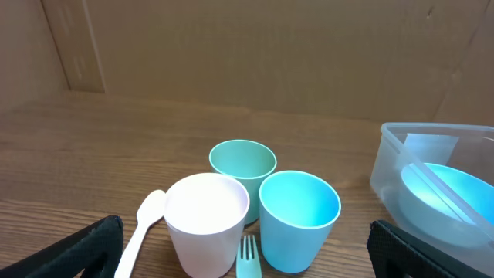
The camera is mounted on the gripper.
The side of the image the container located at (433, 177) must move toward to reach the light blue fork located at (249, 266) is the left.
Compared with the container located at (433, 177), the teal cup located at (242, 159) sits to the left in the photo.
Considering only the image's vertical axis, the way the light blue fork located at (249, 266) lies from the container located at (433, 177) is down.
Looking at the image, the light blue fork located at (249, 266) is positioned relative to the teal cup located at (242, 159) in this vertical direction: down.
